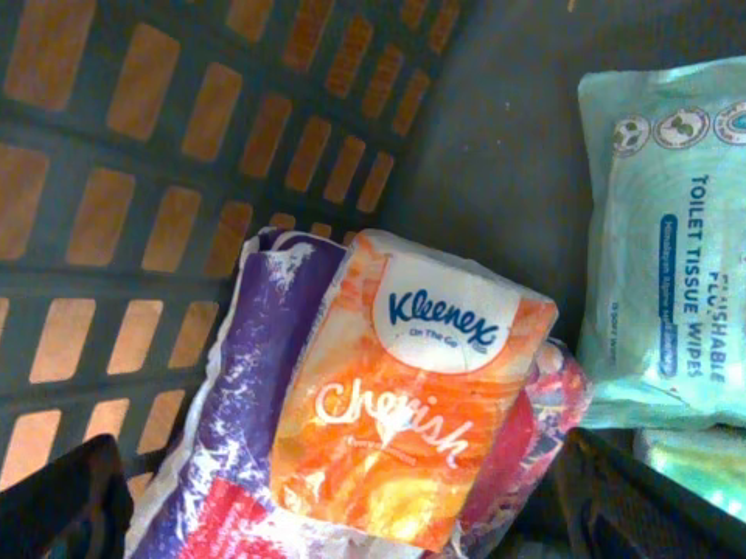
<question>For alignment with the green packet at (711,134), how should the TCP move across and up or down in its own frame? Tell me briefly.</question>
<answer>You'd move 4.2 inches to the right and 1.8 inches up.</answer>
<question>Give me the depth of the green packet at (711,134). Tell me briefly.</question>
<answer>5.8 inches.</answer>
